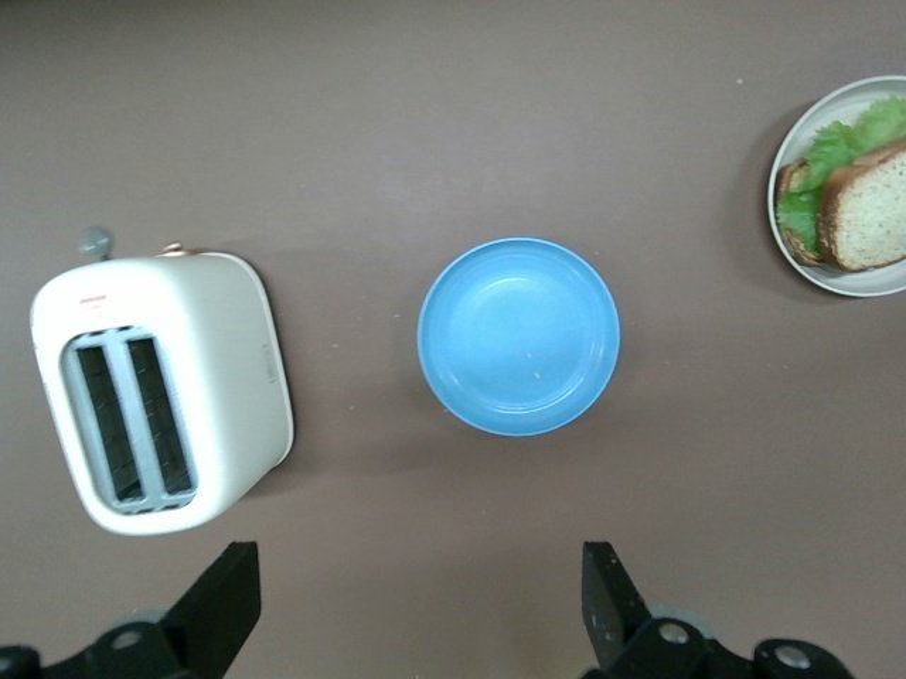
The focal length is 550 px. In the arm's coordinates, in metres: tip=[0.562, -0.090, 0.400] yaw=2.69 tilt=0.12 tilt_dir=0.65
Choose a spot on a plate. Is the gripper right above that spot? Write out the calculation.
Plate: at (517, 321)
Spot straight below the gripper: (468, 331)
Error right in the picture ≈ 0.050 m
Error up in the picture ≈ 0.010 m
Picture right, in the arm's axes = (cos(yaw), sin(yaw)) = (cos(2.69), sin(2.69)) = (-0.900, 0.436)
Picture up, in the arm's axes = (-sin(yaw), cos(yaw)) = (-0.436, -0.900)
Move = error right · picture right + error up · picture up = 0.050 · (-0.900, 0.436) + 0.010 · (-0.436, -0.900) = (-0.049, 0.013) m
Target = tip + move = (0.562, -0.090) + (-0.049, 0.013) = (0.513, -0.077) m
Distance to move = √((-0.049)² + 0.013²) = 0.051 m
Lined up (within 0.02 m)? 0.051 ≥ 0.02, so no
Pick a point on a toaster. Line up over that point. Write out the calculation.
Toaster: at (159, 350)
Spot straight below the gripper: (468, 331)
Error right in the picture ≈ -0.230 m
Error up in the picture ≈ 0.015 m, ignoring height (the point only appears below the landing spot because of the viewpoint)
Picture right, in the arm's axes = (cos(yaw), sin(yaw)) = (cos(2.69), sin(2.69)) = (-0.900, 0.436)
Picture up, in the arm's axes = (-sin(yaw), cos(yaw)) = (-0.436, -0.900)
Move = error right · picture right + error up · picture up = -0.230 · (-0.900, 0.436) + 0.015 · (-0.436, -0.900) = (0.200, -0.114) m
Target = tip + move = (0.562, -0.090) + (0.200, -0.114) = (0.762, -0.204) m
Distance to move = √(0.200² + (-0.114)²) = 0.230 m
Lined up before the move (within 0.02 m)? 0.230 ≥ 0.02, so no
